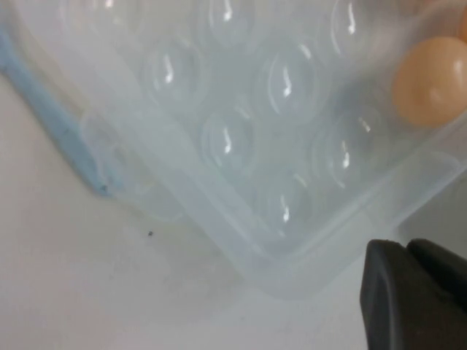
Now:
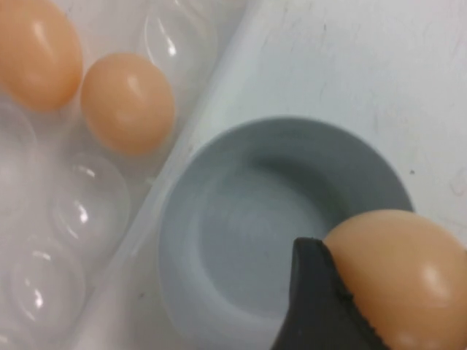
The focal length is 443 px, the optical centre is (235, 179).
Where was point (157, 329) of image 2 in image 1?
[429, 222]
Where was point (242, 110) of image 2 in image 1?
out of view
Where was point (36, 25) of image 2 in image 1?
out of view
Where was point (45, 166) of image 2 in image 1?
[384, 49]
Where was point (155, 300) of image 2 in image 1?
[437, 198]
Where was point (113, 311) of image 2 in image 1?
[396, 195]
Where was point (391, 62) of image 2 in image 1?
out of view
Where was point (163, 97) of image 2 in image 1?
out of view
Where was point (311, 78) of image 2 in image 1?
out of view
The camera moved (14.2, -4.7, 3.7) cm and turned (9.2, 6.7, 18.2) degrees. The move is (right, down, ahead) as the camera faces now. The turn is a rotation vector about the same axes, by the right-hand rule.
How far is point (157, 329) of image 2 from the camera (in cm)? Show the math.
Match in image 1: (429, 222)
Lens distortion: small
Corrected for the turn = (429, 222) rotated by (-9.2, -6.7, -18.2) degrees = (388, 237)
Shift in x = 388 − 157 = 231 px
Pixels from centre = 388 − 235 = 153 px
Depth = (focal length × move right − pixels from centre × move ahead) ÷ shift = (443 × 14.2 − 153 × 3.7) ÷ 231 = (6290.6 − 566.1) ÷ 231 = 5724.5 ÷ 231 = 24.8 cm
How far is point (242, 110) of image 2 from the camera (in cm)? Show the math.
Match in image 1: out of view, so can't triangulate
Estimated depth ≈ 25.5 cm
